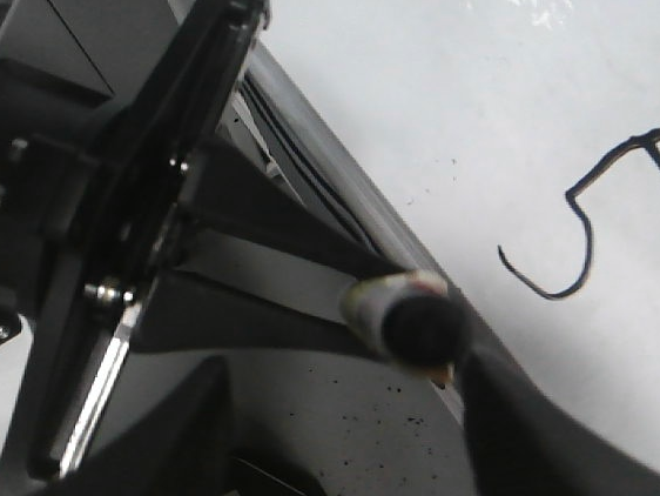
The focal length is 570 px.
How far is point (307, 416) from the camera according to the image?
3.785 feet

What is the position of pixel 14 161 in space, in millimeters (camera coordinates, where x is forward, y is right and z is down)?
(141, -75, -21)

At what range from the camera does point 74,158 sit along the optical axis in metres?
0.141

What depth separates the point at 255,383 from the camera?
4.024 feet

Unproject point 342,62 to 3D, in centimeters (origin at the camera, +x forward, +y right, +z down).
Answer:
(30.9, 0.7, -10.0)

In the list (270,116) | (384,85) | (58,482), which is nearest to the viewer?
(58,482)

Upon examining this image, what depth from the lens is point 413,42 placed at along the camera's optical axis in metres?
0.273

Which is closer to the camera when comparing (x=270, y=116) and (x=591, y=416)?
(x=591, y=416)

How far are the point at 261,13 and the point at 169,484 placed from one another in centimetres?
14.3

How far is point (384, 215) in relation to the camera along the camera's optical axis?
297 millimetres

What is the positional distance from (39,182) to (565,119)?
0.187 meters

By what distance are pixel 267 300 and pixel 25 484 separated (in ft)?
0.249

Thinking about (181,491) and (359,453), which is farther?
(359,453)

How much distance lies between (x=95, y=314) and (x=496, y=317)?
173 millimetres

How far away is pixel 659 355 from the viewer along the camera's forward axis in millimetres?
212

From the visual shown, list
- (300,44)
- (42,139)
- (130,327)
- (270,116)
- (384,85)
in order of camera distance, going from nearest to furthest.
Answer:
(42,139) < (130,327) < (384,85) < (300,44) < (270,116)

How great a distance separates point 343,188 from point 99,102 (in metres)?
0.173

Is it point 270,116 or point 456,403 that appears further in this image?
point 270,116

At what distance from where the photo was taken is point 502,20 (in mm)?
240

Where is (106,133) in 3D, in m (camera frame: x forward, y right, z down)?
(0.146, -0.056, -0.029)

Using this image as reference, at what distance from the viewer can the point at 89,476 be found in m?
0.073

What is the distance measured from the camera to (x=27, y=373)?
5.87 inches

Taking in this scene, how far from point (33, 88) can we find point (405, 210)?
0.182 metres
